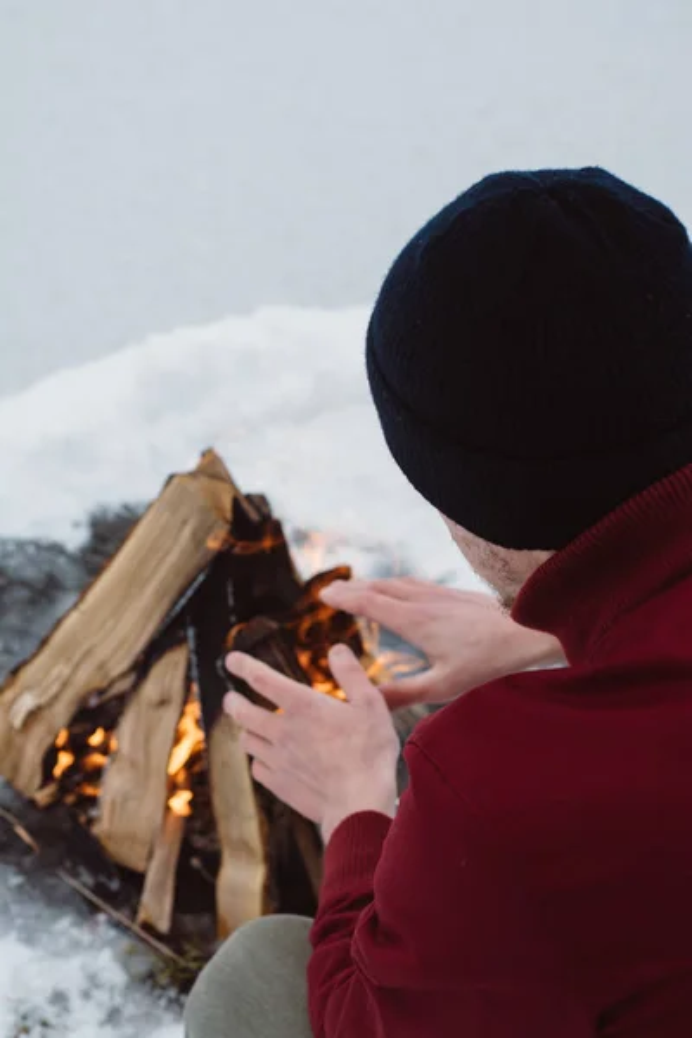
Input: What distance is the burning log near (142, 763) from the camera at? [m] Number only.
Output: 1.96
